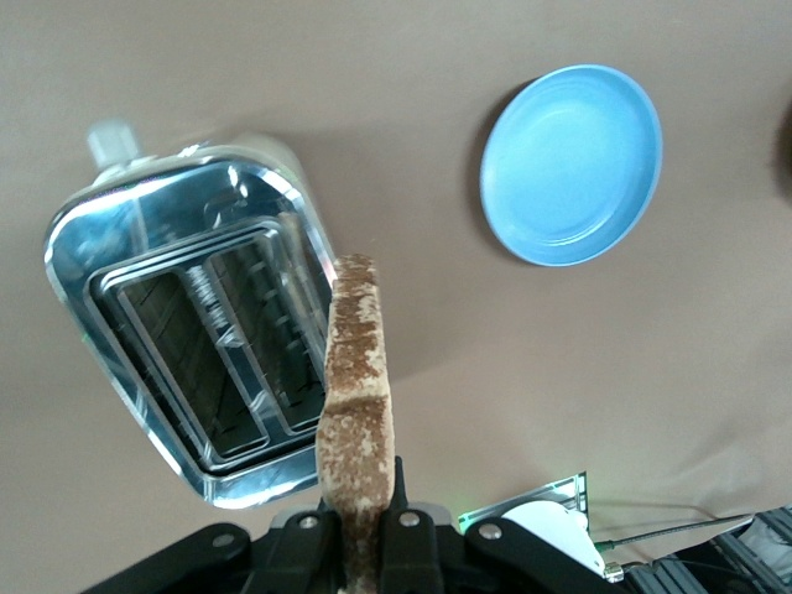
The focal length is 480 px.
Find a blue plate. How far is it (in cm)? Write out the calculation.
Pixel: (573, 154)
Edges: (499, 237), (644, 92)
Apparent span = √((644 - 499)² + (237 - 92)²) = 205 px
Physical span ≈ 20.0 cm
Distance from the camera = focal length · physical span / apparent span = 480 · 20.0 / 205 = 46.8 cm
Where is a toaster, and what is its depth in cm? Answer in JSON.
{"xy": [188, 265], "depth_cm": 27.9}
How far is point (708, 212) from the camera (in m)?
0.57
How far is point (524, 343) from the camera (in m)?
0.58
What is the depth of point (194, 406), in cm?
31.9
